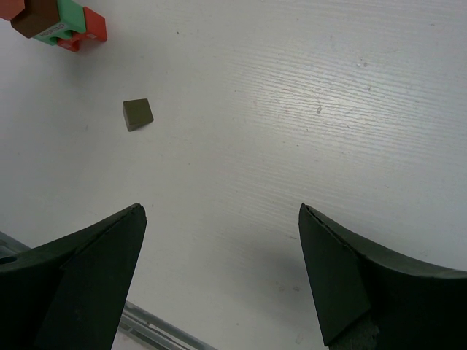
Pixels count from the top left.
What's the dark brown block seen at <136, 109>'s width in mm?
Answer: ~30 mm.
